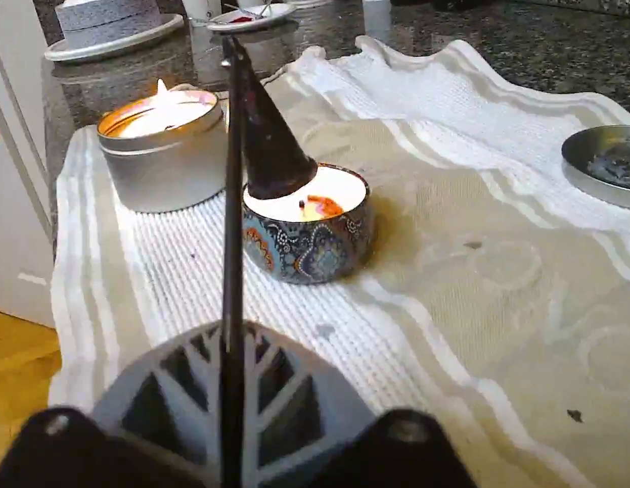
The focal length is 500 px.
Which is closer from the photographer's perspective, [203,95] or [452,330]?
[452,330]

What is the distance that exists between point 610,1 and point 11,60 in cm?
110.9

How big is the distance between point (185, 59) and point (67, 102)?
0.567 feet

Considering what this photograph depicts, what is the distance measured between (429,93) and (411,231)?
7.23 inches

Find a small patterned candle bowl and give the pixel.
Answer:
(321,249)

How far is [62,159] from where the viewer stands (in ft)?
1.337

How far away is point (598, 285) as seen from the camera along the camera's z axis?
0.201m

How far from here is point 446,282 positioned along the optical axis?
20.6 cm

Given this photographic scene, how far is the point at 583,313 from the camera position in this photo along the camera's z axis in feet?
0.625

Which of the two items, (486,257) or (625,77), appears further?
(625,77)

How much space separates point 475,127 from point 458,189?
3.64 inches

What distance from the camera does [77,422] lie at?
7.5 cm

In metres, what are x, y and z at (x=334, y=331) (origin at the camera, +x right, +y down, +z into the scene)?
(0.008, 0.034, 0.197)

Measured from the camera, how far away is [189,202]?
0.948 ft

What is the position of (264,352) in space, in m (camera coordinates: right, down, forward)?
(-0.011, 0.024, 0.109)

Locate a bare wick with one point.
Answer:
(303, 202)

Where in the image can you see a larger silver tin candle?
(161, 159)

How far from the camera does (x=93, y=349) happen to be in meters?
0.203

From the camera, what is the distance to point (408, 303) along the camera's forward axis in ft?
0.651

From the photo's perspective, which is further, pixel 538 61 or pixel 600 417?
pixel 538 61
